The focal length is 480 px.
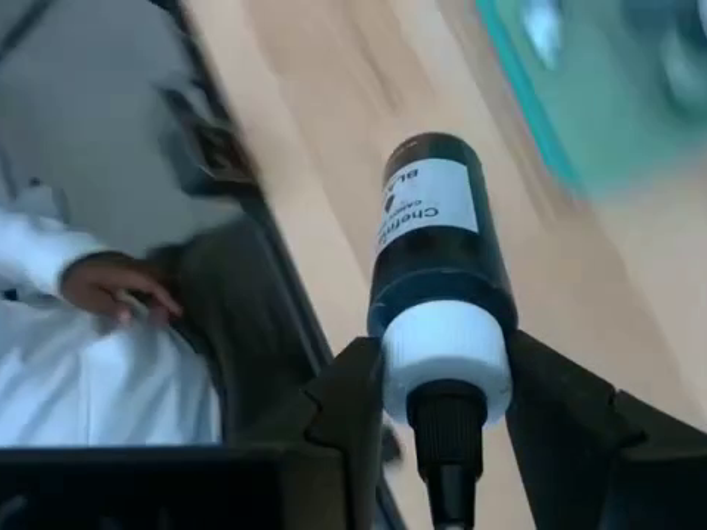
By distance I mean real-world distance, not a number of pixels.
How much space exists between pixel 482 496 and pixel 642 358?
0.119 metres

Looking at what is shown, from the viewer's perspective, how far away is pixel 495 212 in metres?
0.257

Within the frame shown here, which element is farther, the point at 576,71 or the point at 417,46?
the point at 417,46

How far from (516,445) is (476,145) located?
0.663 feet

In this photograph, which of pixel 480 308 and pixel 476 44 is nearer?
pixel 480 308

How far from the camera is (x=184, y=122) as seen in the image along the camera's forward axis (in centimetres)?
35.2

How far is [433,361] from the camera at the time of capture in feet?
0.286

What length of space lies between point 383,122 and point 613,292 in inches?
6.37

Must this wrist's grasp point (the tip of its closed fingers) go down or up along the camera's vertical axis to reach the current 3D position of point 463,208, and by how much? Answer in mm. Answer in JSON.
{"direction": "up", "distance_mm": 33}

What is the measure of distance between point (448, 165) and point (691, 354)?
0.168 m

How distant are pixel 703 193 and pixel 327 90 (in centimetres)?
22.1

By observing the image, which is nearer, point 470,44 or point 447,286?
point 447,286

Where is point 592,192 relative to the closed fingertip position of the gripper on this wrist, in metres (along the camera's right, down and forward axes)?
(0.100, -0.056, 0.123)

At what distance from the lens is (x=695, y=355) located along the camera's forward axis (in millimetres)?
209

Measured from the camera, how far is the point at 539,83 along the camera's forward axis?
241 mm

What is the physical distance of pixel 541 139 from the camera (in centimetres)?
24.2

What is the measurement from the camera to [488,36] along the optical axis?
0.833ft

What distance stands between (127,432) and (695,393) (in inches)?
18.21

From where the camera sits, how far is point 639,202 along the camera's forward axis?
0.720 ft

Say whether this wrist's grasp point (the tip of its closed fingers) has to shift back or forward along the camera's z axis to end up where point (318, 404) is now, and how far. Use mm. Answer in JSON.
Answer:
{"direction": "back", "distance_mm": 38}

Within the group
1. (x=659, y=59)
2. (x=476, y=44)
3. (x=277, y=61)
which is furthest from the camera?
(x=277, y=61)

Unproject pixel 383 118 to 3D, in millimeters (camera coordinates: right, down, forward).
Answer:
(19, -89, 289)

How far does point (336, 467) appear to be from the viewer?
59mm

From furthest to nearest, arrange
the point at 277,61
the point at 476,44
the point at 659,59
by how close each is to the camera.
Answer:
1. the point at 277,61
2. the point at 476,44
3. the point at 659,59

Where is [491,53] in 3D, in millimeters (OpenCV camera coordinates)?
(75, -115, 254)

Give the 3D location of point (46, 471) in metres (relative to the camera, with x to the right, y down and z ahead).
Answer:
(-0.022, 0.015, 0.036)

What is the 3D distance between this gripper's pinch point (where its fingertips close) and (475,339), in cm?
1.9
